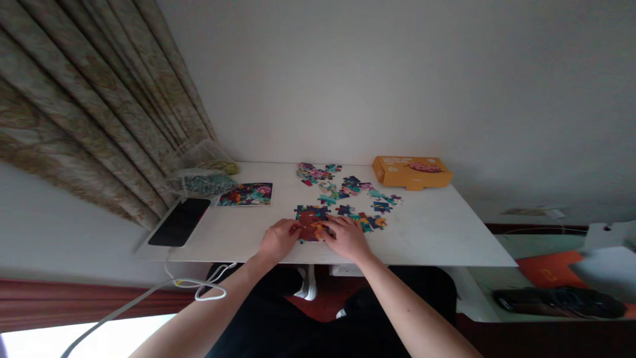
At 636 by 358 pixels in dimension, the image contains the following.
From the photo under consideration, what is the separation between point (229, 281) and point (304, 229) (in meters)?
0.221

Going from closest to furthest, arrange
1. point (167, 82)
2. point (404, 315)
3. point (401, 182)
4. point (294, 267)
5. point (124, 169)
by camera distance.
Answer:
point (404, 315), point (124, 169), point (167, 82), point (401, 182), point (294, 267)

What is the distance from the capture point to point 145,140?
37.7cm

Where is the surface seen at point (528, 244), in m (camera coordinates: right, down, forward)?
(0.817, 0.341, 0.721)

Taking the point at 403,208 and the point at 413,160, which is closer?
the point at 403,208

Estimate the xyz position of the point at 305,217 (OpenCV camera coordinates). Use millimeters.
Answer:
(-37, 145, 504)

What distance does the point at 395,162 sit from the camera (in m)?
0.663

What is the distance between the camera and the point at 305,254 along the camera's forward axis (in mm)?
424

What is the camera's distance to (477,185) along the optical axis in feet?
3.214

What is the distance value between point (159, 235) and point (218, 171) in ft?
0.932

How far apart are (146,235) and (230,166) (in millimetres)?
333

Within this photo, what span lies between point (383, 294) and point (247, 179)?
0.539 m

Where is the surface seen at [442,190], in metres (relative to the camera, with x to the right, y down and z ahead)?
(0.424, 0.053, 0.638)

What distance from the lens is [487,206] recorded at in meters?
1.085

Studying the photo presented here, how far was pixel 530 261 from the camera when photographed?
0.643 metres

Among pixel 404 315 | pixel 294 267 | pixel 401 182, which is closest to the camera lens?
pixel 404 315

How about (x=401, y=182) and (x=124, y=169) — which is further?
(x=401, y=182)

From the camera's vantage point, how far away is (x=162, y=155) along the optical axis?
44.5 centimetres

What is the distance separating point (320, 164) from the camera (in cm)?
70.8

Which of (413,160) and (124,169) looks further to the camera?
(413,160)

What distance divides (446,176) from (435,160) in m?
0.082

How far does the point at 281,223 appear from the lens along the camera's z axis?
40.6 centimetres

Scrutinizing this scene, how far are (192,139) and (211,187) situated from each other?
0.672 feet
